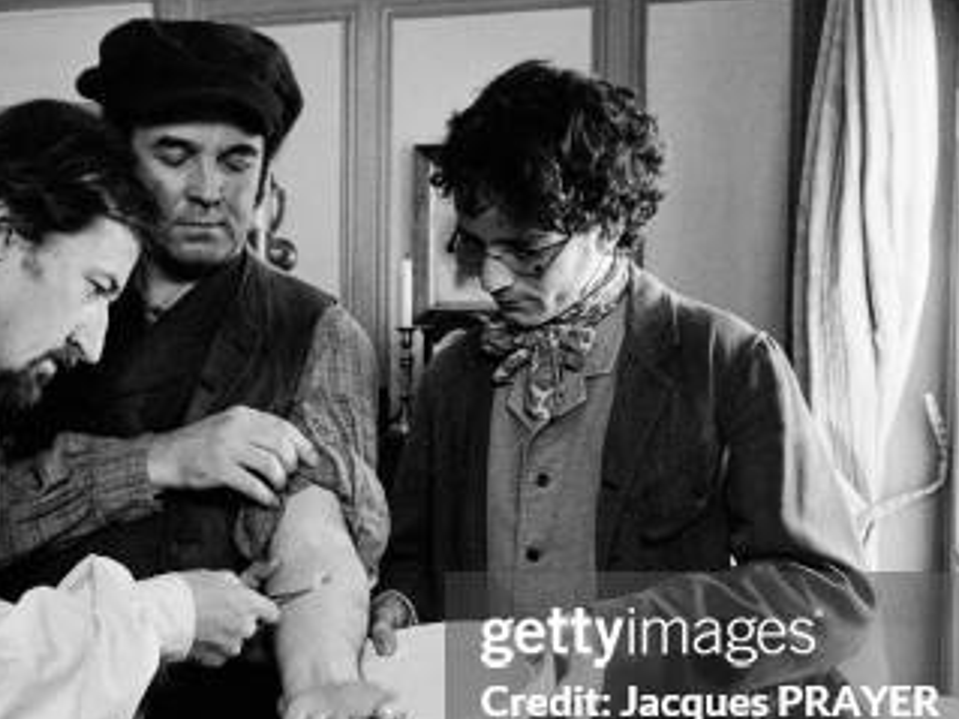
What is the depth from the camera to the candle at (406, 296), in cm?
451.6
